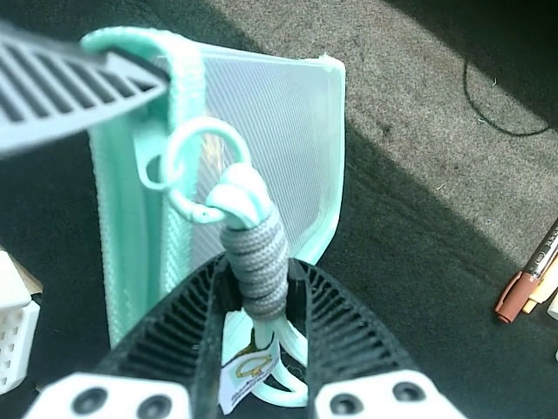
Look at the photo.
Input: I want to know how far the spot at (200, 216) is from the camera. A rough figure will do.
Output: It's about 108 mm away.
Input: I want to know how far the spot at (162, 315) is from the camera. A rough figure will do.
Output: It's about 100 mm away.
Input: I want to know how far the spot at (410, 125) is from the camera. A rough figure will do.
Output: It's about 322 mm away.
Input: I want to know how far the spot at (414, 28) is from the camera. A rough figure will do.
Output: It's about 335 mm away.
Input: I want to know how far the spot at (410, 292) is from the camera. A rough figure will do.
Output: It's about 303 mm away.
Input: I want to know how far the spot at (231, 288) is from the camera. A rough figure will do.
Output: It's about 125 mm away.
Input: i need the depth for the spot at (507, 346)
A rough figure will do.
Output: Estimated at 301 mm.
